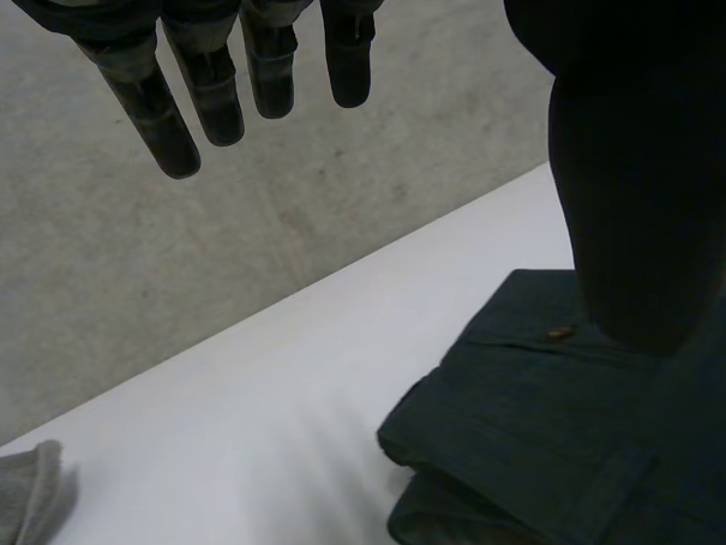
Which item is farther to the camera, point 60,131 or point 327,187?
point 327,187

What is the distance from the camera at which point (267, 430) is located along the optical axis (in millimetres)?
411

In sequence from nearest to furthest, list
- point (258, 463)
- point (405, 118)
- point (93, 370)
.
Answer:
point (258, 463)
point (93, 370)
point (405, 118)

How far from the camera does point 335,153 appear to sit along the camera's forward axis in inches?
28.72

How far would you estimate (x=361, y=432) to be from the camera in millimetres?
359

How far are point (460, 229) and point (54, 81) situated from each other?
1.869ft

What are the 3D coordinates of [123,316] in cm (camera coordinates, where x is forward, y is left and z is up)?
(65.0, 33.3, -6.1)

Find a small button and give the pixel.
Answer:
(561, 334)

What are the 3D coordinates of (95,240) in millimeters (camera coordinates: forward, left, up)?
(620, 354, 42)

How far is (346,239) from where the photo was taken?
76.2 cm

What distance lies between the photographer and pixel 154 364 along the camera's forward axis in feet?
2.220

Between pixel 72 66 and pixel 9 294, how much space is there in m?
0.296

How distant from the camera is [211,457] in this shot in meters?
0.401

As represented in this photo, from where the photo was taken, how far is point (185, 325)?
27.01 inches

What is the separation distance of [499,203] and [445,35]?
0.940ft

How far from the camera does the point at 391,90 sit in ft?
2.453

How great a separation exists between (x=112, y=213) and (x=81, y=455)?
30.3 centimetres

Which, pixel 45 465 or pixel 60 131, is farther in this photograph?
pixel 60 131
